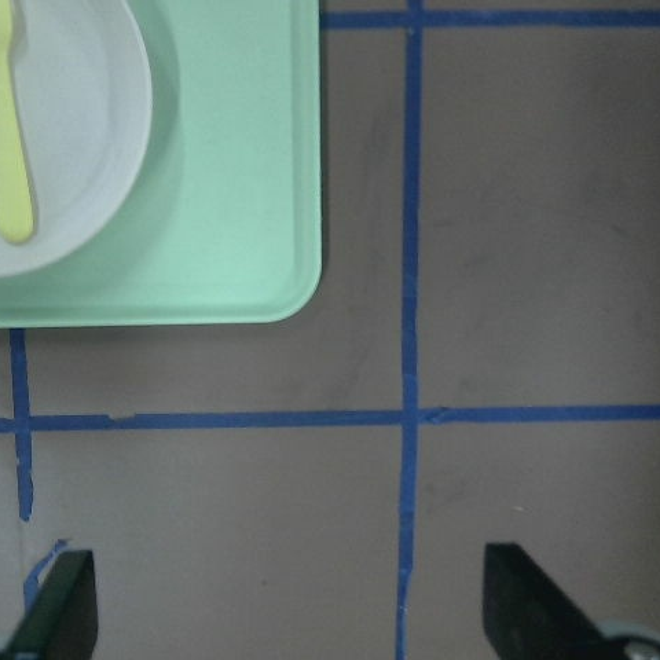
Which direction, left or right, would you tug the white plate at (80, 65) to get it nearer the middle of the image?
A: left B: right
B
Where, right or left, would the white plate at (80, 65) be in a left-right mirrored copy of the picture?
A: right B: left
A
